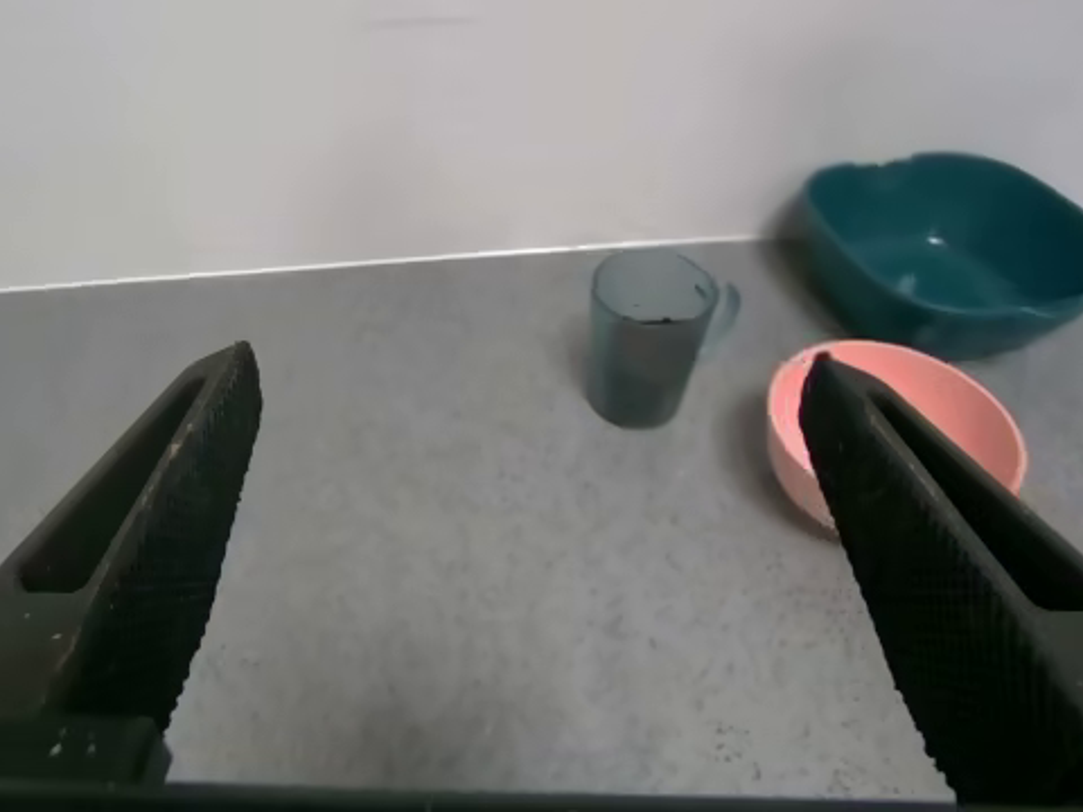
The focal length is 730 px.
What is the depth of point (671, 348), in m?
0.482
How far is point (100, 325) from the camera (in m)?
0.651
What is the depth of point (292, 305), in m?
0.662
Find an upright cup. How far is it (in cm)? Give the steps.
Pixel: (648, 339)
Edges: (596, 409), (685, 255)
Apparent size = √((685 − 596)² + (409 − 255)²) = 178 px
Real size ≈ 12.7 cm
Distance = focal length × real size / apparent size = 730 × 12.7 / 178 = 52.1 cm
